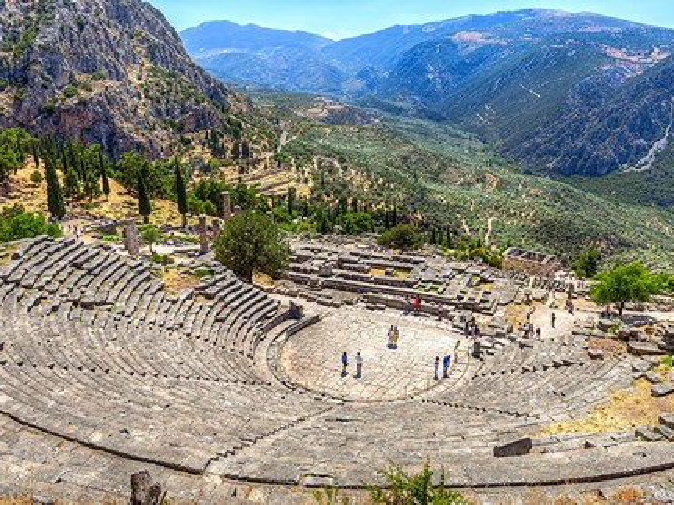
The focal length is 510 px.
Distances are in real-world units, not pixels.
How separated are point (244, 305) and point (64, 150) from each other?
201 ft

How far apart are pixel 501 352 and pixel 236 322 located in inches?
535

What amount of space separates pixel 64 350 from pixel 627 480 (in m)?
16.4

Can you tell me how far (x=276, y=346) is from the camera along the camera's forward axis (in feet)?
87.9

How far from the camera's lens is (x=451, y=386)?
23.0m

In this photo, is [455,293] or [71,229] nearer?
[455,293]

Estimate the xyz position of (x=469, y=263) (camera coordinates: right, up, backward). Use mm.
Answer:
(11410, -944, -44607)

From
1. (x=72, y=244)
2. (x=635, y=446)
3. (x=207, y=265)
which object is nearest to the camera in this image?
(x=635, y=446)

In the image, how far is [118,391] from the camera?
578 inches

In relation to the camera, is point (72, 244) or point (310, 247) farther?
point (310, 247)

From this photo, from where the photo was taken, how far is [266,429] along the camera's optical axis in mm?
14009

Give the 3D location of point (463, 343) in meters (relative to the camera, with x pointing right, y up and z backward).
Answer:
(6.89, -4.96, -28.23)

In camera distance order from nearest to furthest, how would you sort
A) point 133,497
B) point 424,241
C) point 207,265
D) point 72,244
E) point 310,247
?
point 133,497, point 72,244, point 207,265, point 310,247, point 424,241

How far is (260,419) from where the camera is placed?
14900 millimetres

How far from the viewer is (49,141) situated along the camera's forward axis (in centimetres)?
7449

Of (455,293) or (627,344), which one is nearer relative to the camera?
(627,344)

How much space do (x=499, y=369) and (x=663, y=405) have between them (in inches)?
308

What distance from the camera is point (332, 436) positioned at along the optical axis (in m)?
13.6

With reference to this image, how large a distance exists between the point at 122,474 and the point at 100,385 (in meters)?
5.96

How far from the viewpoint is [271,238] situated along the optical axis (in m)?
34.5

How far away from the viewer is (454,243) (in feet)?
254

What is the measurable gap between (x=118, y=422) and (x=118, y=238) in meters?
33.5

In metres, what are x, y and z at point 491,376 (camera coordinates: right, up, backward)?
(6.76, -5.42, -22.72)
